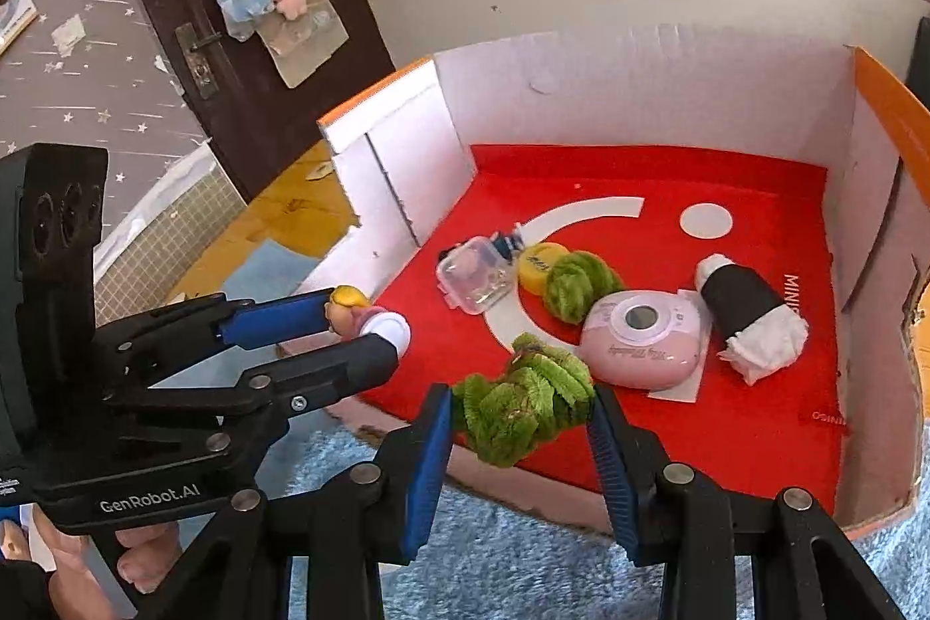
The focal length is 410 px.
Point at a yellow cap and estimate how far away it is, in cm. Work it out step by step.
Location: (540, 262)
Edges: (525, 290), (551, 242)
Apparent size = sqrt((551 - 525)^2 + (290 - 242)^2) = 55 px
Real size: about 2.9 cm
Distance = focal length * real size / apparent size = 410 * 2.9 / 55 = 21.6 cm
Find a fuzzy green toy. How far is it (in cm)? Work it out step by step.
Location: (523, 398)
Edges: (466, 444), (580, 359)
Apparent size = sqrt((580 - 466)^2 + (444 - 359)^2) = 142 px
Real size: about 4.0 cm
Distance = focal length * real size / apparent size = 410 * 4.0 / 142 = 11.5 cm
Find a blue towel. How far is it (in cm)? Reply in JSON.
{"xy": [556, 609], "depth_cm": 11.2}
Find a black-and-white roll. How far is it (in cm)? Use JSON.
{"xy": [754, 309], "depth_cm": 14.8}
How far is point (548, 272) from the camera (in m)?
0.202
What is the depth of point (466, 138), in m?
0.290
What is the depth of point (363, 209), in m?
0.229
